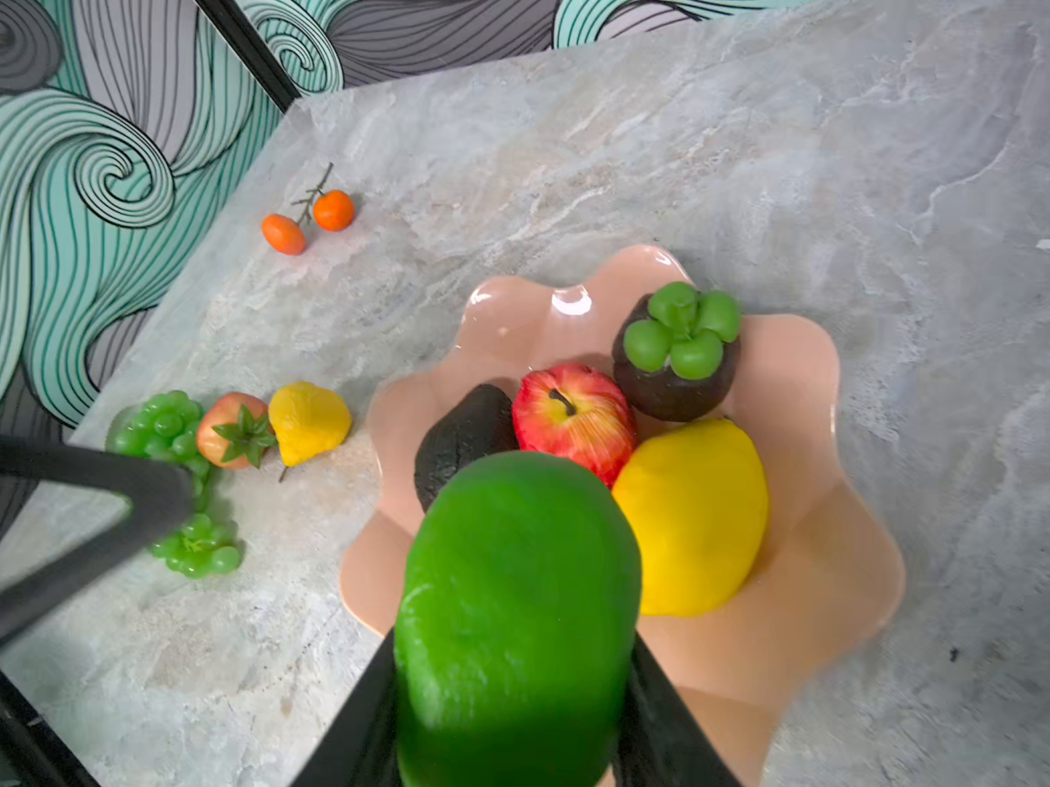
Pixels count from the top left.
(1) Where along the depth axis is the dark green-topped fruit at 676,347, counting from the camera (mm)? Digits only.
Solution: 192
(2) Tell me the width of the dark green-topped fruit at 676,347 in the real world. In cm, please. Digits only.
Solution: 5.3
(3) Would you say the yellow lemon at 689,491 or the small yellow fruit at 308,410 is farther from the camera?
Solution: small yellow fruit
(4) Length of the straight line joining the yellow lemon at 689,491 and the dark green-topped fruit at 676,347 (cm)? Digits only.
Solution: 5.6
